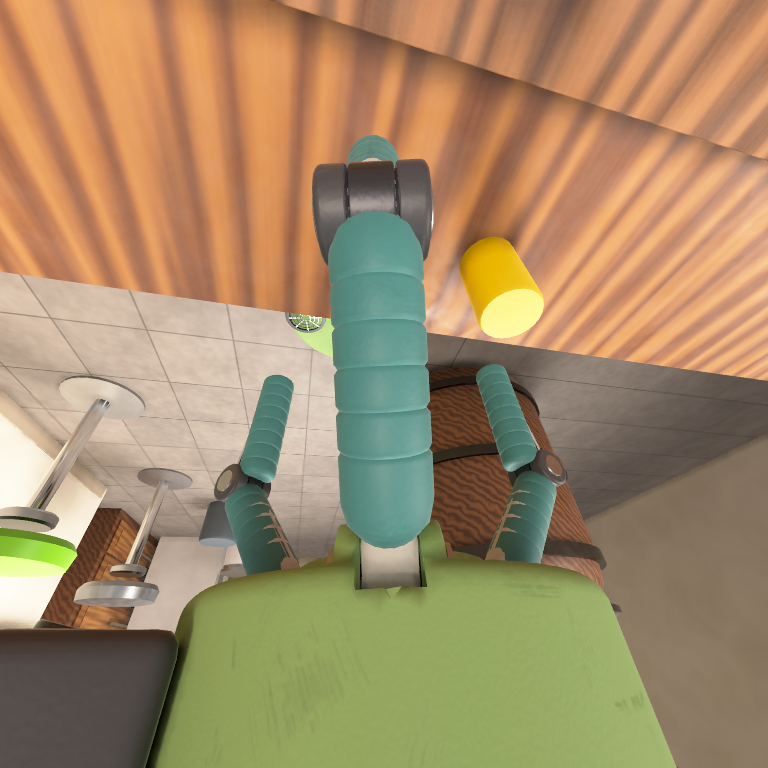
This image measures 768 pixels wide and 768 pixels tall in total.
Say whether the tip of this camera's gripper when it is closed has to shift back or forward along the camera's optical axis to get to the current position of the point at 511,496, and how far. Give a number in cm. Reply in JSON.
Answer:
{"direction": "back", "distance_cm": 2.1}

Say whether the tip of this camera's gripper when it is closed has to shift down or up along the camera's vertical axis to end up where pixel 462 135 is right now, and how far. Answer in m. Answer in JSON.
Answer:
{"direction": "up", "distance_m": 0.203}

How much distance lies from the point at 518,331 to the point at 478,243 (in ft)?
0.368

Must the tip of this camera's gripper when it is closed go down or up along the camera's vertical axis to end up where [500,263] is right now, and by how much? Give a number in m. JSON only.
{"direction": "up", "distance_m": 0.101}

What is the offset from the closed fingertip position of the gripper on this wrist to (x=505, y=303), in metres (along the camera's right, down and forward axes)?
(0.120, -0.057, 0.183)

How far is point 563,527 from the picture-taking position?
116.2cm

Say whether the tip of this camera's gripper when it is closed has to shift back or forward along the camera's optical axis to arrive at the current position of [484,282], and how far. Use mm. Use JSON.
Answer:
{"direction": "forward", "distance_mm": 197}

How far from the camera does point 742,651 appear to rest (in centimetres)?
245.0

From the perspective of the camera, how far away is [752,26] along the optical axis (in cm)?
23.5

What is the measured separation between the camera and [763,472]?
2.439 meters

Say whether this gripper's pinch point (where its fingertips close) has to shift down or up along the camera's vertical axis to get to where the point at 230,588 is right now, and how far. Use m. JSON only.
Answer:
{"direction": "down", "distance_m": 0.051}

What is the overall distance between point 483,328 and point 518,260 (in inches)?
3.20

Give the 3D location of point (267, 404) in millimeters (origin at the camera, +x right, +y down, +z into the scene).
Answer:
(-50, 9, 137)

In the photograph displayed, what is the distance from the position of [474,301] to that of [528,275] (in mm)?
56

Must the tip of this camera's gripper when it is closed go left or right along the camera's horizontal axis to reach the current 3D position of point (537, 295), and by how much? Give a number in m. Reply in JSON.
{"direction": "right", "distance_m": 0.148}

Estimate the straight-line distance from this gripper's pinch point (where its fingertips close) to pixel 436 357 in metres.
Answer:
1.539

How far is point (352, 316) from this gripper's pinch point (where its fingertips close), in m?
0.091

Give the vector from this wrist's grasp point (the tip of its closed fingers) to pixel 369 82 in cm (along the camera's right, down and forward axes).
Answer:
(-1.1, -22.3, 13.1)

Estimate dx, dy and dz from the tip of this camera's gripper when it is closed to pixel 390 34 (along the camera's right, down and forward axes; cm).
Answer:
(0.5, -22.8, 9.9)

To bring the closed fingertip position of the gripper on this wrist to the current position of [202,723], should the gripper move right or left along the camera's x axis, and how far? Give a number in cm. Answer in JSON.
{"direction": "left", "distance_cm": 1.9}
